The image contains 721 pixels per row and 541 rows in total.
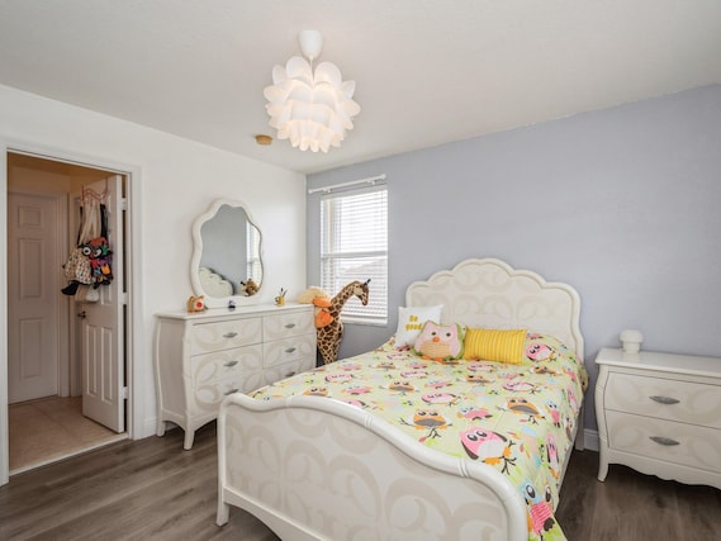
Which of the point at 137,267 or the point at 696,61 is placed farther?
the point at 137,267

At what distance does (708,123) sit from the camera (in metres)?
2.38

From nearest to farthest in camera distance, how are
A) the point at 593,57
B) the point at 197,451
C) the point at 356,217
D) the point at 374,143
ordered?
1. the point at 593,57
2. the point at 197,451
3. the point at 374,143
4. the point at 356,217

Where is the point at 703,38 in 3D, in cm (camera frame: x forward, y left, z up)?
(190, -170, 115)

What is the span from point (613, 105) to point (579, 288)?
129 centimetres

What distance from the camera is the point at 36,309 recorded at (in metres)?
3.80

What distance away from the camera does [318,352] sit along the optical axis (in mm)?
4016

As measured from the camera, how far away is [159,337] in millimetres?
2945

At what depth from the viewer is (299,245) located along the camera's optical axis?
4311mm

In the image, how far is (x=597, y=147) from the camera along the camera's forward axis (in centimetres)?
271

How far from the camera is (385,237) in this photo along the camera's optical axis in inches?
149

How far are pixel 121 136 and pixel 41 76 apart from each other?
0.64 metres

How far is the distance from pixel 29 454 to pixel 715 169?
4879 millimetres

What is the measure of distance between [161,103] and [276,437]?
2.28 meters

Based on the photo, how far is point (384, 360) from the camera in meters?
2.67

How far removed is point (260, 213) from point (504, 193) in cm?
234

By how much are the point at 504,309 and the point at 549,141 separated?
133 centimetres

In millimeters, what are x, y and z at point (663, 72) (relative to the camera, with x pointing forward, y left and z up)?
(2223, -1757, 1149)

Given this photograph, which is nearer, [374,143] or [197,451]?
[197,451]

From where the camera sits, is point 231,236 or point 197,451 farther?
point 231,236

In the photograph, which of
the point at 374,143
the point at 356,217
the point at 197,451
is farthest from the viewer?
the point at 356,217

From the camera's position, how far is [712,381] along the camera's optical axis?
6.69 feet

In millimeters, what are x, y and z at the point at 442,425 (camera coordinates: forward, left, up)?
(1528, -331, -623)
